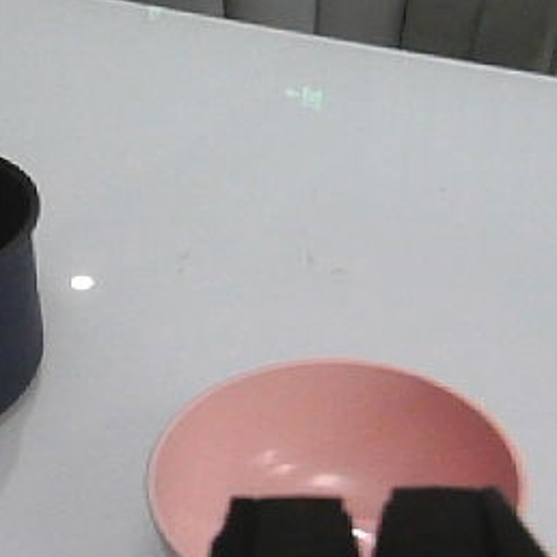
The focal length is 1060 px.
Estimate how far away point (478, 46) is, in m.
1.36
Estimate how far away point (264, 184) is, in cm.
71.2
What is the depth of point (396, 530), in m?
0.10
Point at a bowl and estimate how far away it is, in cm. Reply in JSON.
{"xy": [344, 428], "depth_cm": 44.0}
